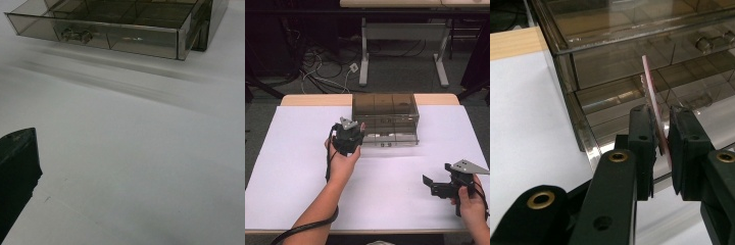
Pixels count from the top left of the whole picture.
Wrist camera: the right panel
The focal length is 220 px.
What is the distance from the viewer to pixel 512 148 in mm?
209

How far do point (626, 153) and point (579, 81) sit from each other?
8.2cm

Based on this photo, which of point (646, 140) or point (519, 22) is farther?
point (519, 22)

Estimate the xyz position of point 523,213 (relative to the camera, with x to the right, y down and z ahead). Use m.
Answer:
(-0.022, 0.023, 0.059)

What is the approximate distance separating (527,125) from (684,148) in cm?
18.1

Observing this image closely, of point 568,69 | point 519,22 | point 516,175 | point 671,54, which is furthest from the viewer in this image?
point 519,22

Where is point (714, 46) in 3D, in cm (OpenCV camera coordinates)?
(7.6, -5.7, 15.6)

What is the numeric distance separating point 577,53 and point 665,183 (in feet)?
0.289

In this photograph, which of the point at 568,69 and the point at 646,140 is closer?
the point at 646,140

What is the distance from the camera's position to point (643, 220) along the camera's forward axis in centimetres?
16.6

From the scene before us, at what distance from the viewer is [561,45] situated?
0.417 feet

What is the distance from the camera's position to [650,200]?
0.175 metres

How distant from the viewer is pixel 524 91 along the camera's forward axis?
0.253 metres

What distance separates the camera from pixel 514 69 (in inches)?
10.88

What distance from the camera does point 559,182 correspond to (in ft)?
0.616

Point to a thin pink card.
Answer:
[654,102]

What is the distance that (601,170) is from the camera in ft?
0.224

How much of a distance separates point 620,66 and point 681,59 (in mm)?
51
